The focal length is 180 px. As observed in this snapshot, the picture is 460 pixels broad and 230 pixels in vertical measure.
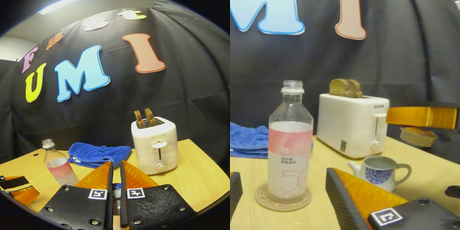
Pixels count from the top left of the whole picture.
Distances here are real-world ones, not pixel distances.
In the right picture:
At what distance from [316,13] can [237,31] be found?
284 mm

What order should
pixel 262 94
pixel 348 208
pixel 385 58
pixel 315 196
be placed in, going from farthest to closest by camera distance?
pixel 385 58, pixel 262 94, pixel 315 196, pixel 348 208

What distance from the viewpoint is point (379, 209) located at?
93 millimetres

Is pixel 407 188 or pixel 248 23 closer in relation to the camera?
pixel 407 188

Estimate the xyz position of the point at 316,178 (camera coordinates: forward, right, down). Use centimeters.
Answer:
(33.4, -4.6, 14.3)

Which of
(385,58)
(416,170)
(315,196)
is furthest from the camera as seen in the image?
(385,58)

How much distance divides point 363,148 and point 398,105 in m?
0.341

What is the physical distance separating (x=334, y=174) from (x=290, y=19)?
55.4 centimetres

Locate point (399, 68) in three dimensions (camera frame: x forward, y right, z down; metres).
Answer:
(0.696, 0.239, -0.204)

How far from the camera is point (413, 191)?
0.301 meters

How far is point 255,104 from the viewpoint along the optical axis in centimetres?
48.9

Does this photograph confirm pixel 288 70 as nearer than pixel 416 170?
No

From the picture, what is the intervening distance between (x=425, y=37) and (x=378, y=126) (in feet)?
1.750

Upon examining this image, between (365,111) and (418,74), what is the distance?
441 mm

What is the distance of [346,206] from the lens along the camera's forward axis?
9.9 centimetres

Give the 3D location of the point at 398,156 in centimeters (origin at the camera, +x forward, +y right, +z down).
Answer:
(47.8, 15.6, 12.9)

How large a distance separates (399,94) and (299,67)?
1.370 ft

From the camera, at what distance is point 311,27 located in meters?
0.528

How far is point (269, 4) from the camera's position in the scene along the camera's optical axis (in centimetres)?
44.6

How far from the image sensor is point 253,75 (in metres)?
0.470

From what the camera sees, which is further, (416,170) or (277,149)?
(416,170)

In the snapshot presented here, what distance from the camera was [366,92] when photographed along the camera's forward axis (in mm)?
668

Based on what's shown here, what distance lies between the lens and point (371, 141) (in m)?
0.460
